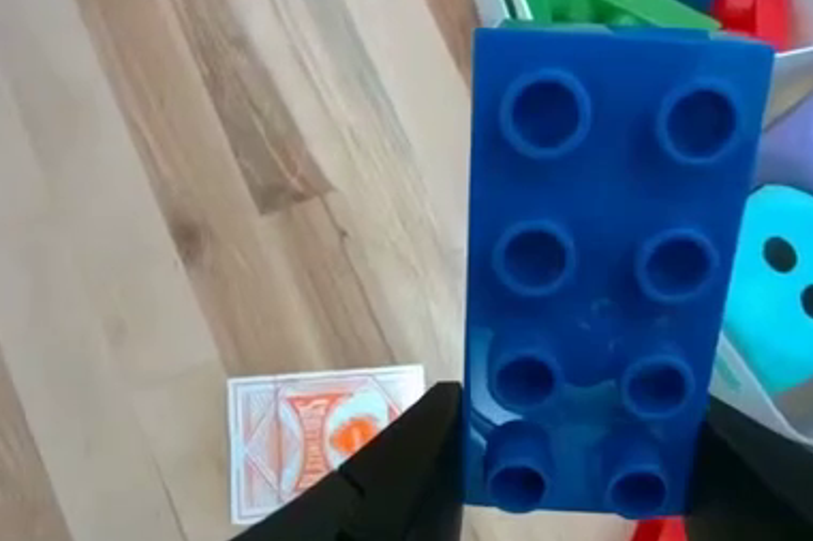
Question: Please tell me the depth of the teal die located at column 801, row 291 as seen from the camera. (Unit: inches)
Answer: around 12.3 in

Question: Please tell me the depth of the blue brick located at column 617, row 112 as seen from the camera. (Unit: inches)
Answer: around 3.0 in

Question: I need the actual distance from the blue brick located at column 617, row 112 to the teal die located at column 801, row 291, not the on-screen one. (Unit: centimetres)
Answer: around 26.5 cm

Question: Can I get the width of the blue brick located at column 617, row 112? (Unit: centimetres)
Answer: around 3.2 cm

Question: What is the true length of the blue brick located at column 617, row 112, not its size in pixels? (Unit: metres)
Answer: around 0.059 m

